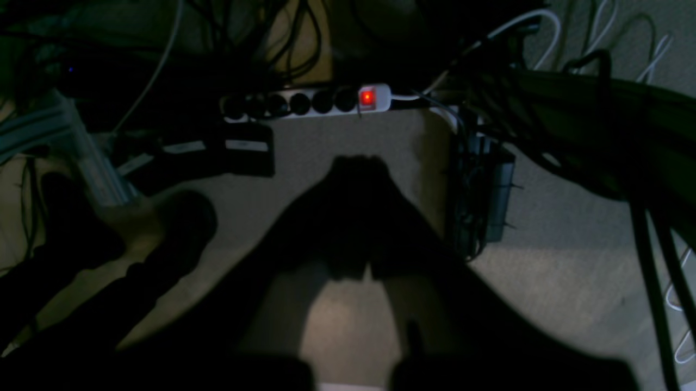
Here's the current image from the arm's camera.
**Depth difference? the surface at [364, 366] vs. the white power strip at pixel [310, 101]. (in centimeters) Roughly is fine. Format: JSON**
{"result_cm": 43}

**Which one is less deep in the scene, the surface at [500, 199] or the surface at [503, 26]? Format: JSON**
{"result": "surface at [503, 26]"}

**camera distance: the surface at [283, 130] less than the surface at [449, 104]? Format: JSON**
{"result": false}

